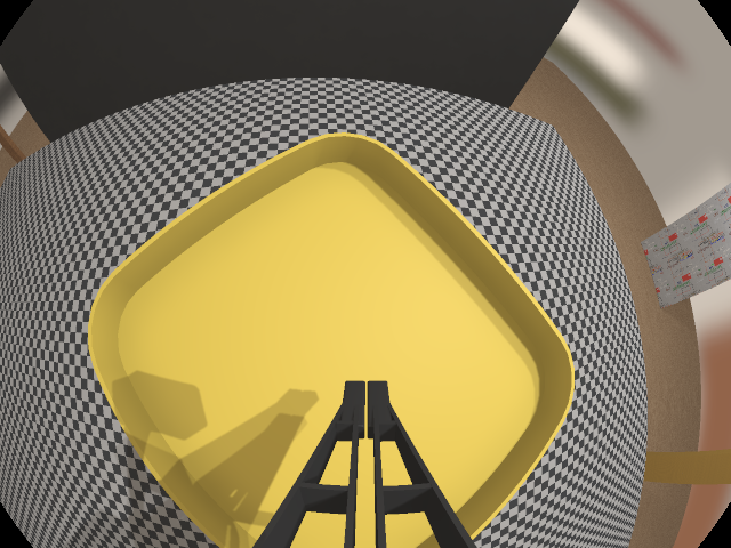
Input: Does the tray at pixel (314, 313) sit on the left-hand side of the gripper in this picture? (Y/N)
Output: Y
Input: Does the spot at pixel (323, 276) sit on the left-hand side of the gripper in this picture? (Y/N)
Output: Y
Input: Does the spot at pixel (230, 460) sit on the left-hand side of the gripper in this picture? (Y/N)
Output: Y
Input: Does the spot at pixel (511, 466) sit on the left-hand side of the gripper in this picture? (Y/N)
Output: N
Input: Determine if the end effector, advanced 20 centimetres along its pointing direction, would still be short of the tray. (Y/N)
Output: N
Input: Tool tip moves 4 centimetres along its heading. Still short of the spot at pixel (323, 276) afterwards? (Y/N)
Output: Y
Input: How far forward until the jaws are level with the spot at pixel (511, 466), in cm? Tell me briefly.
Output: Looks like 2.1 centimetres.
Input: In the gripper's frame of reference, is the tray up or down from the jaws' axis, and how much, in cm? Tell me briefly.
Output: Approximately 1.0 centimetres up.
